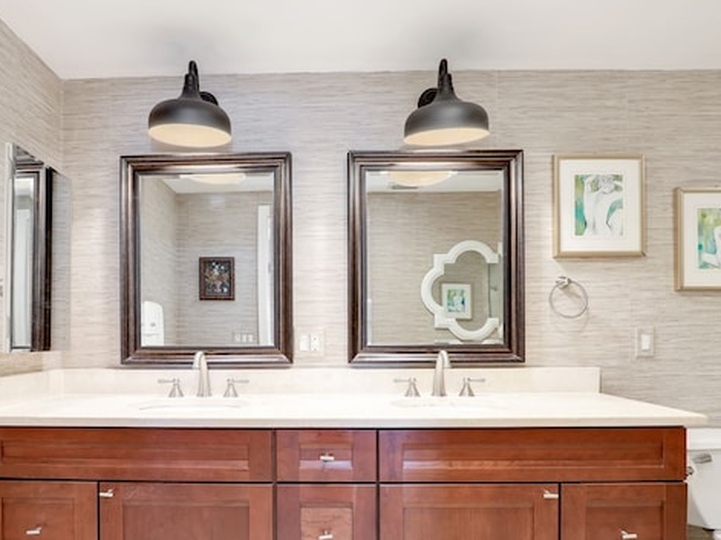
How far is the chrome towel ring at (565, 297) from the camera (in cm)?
213.5
